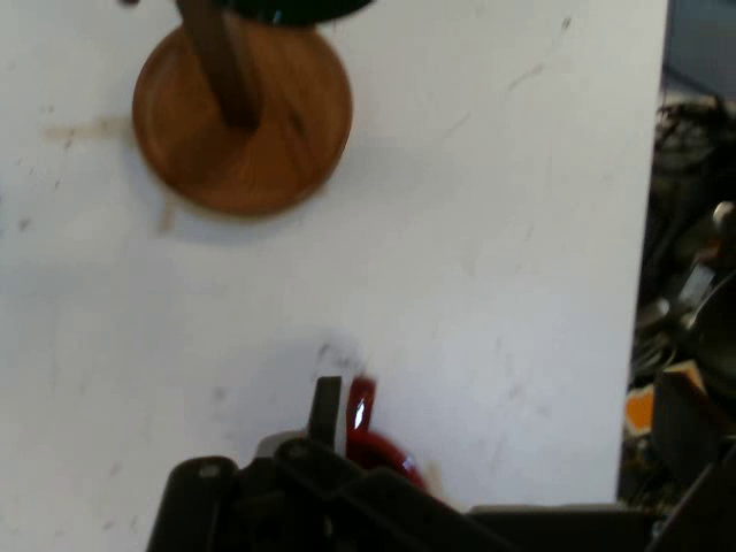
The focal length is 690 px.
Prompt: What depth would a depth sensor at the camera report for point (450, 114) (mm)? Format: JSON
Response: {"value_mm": 486}

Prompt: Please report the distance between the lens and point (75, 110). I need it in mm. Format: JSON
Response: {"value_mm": 496}

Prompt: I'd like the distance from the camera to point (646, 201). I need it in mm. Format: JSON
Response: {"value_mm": 467}

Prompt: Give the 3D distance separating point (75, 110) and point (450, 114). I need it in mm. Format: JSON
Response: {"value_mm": 264}

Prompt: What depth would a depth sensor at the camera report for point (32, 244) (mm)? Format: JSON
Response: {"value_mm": 472}

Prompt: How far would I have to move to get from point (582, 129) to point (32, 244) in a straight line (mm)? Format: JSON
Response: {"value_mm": 380}

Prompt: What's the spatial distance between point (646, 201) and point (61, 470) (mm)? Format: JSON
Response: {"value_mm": 414}

